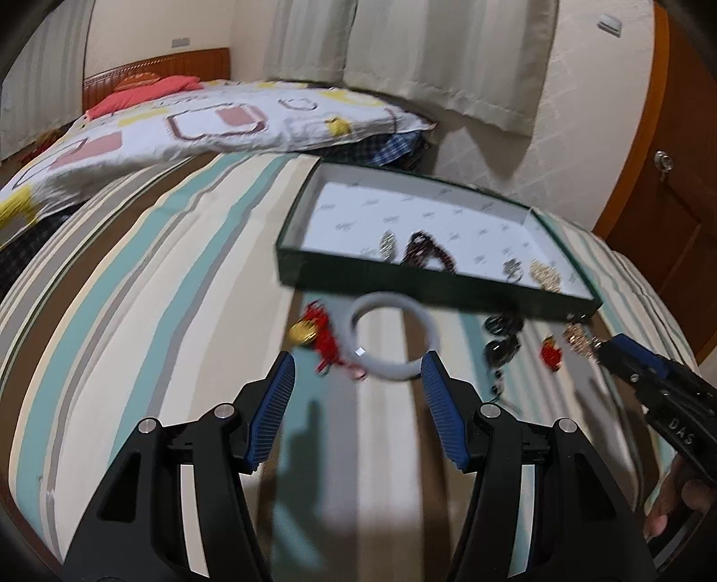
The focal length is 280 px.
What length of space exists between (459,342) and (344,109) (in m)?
0.839

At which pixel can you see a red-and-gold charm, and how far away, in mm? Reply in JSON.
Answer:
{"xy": [314, 331], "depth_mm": 170}

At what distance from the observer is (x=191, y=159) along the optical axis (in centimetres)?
40.4

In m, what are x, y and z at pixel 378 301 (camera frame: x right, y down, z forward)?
(0.014, 0.009, 0.203)

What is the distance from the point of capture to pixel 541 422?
0.149m

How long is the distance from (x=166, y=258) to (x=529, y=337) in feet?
1.097

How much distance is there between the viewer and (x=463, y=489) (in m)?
0.116

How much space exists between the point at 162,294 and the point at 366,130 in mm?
783

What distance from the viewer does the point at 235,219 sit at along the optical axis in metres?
0.261

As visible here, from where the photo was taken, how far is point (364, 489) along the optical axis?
11.3 cm

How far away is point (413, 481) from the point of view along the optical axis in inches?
4.68

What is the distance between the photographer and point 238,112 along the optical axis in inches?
22.71

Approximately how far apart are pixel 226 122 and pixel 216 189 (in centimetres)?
38.6

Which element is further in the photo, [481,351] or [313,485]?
[481,351]

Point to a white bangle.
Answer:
(390, 343)

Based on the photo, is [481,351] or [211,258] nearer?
[481,351]

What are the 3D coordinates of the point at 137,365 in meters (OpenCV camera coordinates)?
(-0.145, 0.050, 0.133)

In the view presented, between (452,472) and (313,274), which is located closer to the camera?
(452,472)

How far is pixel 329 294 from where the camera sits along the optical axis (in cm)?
20.9
